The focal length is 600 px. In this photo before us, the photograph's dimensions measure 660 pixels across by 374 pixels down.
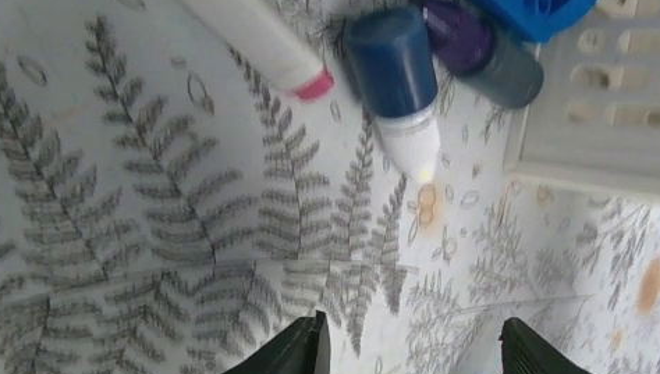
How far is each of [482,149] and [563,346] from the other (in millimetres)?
138

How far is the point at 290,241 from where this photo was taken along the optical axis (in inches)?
6.28

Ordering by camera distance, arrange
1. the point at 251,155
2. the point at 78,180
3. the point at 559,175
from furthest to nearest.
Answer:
the point at 559,175 → the point at 251,155 → the point at 78,180

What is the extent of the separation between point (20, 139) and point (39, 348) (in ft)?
0.13

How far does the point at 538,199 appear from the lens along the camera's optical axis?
246 millimetres

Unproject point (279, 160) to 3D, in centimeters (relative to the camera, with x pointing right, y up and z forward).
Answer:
(-1.2, 0.6, 15.4)

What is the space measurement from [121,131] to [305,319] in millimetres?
55

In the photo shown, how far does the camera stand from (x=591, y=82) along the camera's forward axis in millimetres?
204

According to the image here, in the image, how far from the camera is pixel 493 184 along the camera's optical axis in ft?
0.72

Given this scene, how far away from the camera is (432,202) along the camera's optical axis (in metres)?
0.20

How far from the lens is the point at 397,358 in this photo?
0.20 m

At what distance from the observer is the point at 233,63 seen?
14.2 centimetres

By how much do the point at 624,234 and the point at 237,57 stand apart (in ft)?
0.87

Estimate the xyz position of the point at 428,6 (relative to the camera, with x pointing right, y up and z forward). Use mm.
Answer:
(27, 49, 166)

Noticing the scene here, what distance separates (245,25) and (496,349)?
0.562 ft

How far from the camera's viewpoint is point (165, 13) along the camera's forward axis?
13.0 centimetres

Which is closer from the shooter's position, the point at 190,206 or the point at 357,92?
the point at 190,206

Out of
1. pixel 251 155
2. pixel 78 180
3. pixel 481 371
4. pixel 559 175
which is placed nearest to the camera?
pixel 78 180

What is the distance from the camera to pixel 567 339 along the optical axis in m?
0.29

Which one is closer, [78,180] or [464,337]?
[78,180]

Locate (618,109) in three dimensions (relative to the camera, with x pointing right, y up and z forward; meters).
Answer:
(0.098, 0.027, 0.194)

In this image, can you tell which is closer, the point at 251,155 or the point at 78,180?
the point at 78,180
